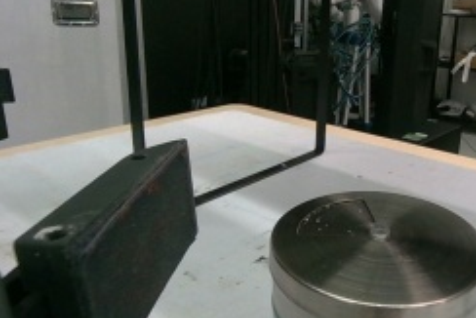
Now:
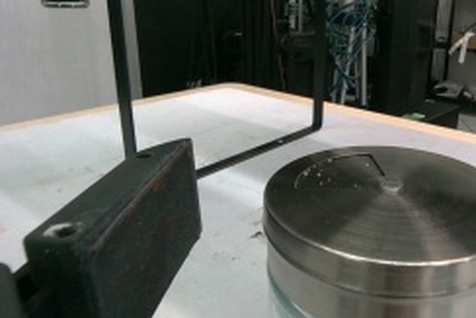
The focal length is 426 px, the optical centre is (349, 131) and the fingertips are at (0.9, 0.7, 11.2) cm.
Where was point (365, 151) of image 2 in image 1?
[359, 196]
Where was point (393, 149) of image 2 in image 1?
[383, 194]
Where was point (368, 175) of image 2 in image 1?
[360, 221]
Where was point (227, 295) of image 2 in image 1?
out of view
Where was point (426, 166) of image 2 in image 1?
[411, 213]
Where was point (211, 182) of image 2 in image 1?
[217, 206]
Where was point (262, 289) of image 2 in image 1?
[265, 314]
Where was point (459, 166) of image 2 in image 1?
[441, 213]
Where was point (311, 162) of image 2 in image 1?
[312, 208]
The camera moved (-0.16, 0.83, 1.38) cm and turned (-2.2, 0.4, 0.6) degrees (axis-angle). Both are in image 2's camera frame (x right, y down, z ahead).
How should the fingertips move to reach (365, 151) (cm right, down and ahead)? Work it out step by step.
In image 1: (359, 196)
Lens distortion: small
With the camera's turn undone = (359, 196) rotated by (2.2, -0.4, -0.6) degrees = (357, 179)
Parallax in y = 179 - 151 = 28 px
Pixels from centre = 179 - 131 = 48 px
Depth = (focal length * move down - pixels from centre * move ahead) / parallax = (426 * 0.83 - 48 * 1.38) / 28 = (353.58 - 66.24) / 28 = 287.34 / 28 = 10.3 cm
Right of the camera = (x - centre x) * depth / focal length = (365 - 349) * 10.3 / 426 = 0.4 cm
Down from the camera = (y - centre y) * depth / focal length = (151 - 131) * 10.3 / 426 = 0.5 cm
Offset = (right, down, depth) - fingertips = (0.4, 0.5, 10.3) - (0.9, 0.7, 11.2) = (-0.5, -0.2, -0.9) cm
Between the fingers? yes
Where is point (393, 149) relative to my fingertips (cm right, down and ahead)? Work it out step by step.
In image 1: (383, 194)
Lens distortion: small
With the camera's turn undone = (383, 194) rotated by (2.2, -0.4, -0.6) degrees = (380, 177)
Parallax in y = 177 - 149 = 28 px
Pixels from centre = 177 - 131 = 46 px
Depth = (focal length * move down - pixels from centre * move ahead) / parallax = (426 * 0.83 - 46 * 1.38) / 28 = (353.58 - 63.48) / 28 = 290.1 / 28 = 10.4 cm
Right of the camera = (x - centre x) * depth / focal length = (393 - 349) * 10.4 / 426 = 1.1 cm
Down from the camera = (y - centre y) * depth / focal length = (149 - 131) * 10.4 / 426 = 0.4 cm
Offset = (right, down, depth) - fingertips = (1.1, 0.4, 10.4) - (0.9, 0.7, 11.2) = (0.2, -0.3, -0.8) cm
Between the fingers? yes
